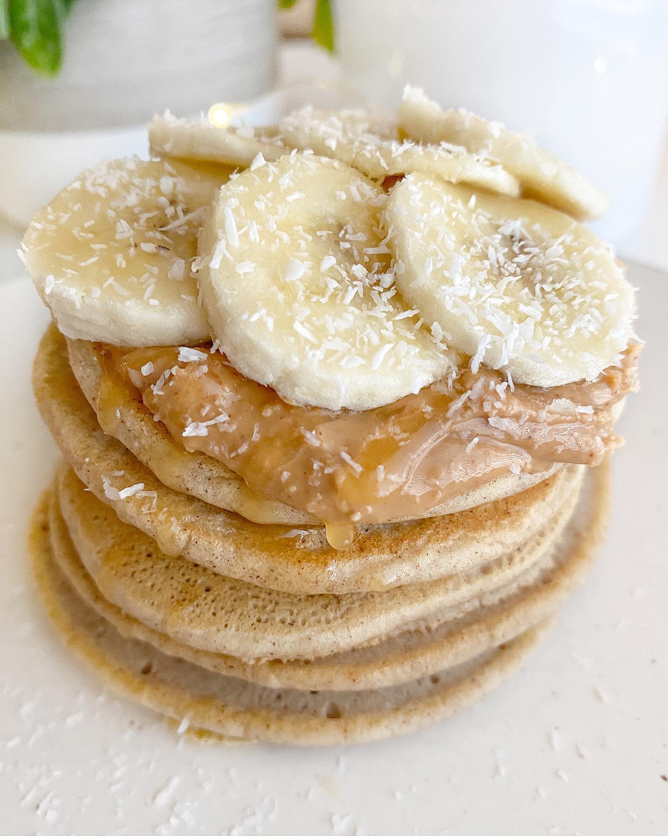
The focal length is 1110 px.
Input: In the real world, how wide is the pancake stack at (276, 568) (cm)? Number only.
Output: 9.2
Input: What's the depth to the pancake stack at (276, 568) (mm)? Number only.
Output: 154
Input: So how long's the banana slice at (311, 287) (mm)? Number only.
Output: 35
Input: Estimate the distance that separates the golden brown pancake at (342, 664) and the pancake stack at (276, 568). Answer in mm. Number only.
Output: 22
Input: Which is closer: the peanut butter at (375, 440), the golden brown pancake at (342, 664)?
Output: peanut butter
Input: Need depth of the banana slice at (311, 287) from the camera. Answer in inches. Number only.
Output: 5.8
